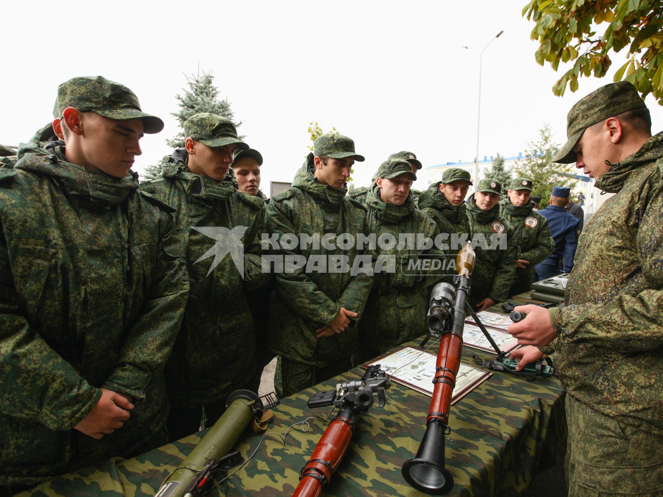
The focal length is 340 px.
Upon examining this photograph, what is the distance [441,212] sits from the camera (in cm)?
443

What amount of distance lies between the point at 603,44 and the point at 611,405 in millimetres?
2652

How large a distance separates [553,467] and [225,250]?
3.38 m

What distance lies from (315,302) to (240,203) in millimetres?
941

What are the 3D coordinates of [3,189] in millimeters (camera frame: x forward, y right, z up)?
(1404, -1273, 231)

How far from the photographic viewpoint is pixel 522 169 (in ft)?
82.5

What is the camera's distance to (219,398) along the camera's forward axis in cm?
250

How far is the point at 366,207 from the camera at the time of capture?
136 inches

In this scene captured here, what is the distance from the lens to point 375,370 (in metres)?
1.75

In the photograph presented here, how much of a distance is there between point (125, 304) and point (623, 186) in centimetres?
236

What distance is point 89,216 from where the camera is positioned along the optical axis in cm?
161

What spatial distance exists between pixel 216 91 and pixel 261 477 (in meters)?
7.84

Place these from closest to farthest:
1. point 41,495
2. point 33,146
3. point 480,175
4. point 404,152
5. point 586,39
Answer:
1. point 41,495
2. point 33,146
3. point 586,39
4. point 404,152
5. point 480,175

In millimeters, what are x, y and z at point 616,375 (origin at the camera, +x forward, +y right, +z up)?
(1359, 1186, -526)

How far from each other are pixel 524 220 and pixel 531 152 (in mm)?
23975

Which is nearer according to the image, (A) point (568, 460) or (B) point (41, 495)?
(B) point (41, 495)

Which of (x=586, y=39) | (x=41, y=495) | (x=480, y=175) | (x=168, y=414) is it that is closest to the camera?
(x=41, y=495)

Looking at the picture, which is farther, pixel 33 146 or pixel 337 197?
pixel 337 197

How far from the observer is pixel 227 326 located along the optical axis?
7.97ft

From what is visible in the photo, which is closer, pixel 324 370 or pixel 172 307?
pixel 172 307

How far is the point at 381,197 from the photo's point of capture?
349 centimetres

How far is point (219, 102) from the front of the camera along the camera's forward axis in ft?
24.4

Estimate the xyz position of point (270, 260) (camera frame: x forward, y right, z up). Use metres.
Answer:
(2.72, -0.47, -0.10)
